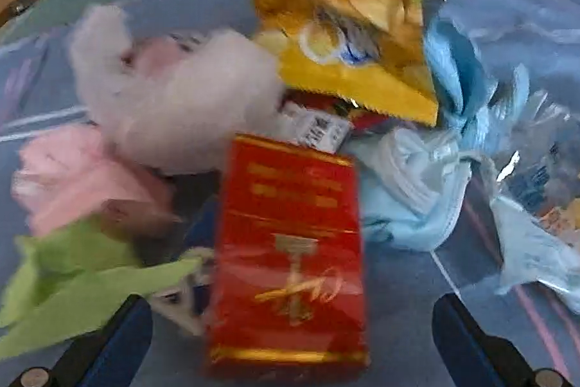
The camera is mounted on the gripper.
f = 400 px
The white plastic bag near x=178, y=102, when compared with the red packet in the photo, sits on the left.
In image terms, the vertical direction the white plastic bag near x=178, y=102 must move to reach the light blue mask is down.
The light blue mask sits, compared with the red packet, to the right in the photo.
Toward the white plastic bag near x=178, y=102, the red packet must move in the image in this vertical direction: up.
